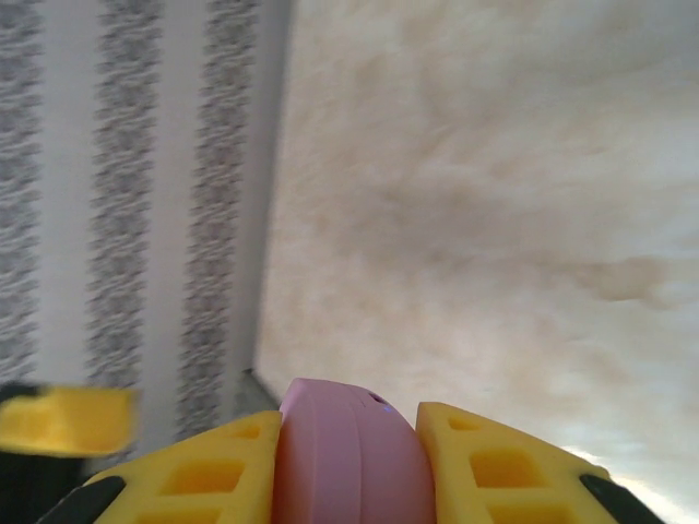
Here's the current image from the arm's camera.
**Question:** If I'm looking through this camera, how far away is the spot at pixel (677,344)? No need to be exact.
**Answer:** 214 mm

**Question:** Estimate depth: the spot at pixel (141,28). No need to be exact.
**Answer:** 582 mm

**Question:** Depth reading at the spot at pixel (193,250)? No need to be exact.
**Answer:** 681 mm

**Question:** What distance separates the spot at pixel (435,466) from the camera? No need to be exact.
**Answer:** 78 mm

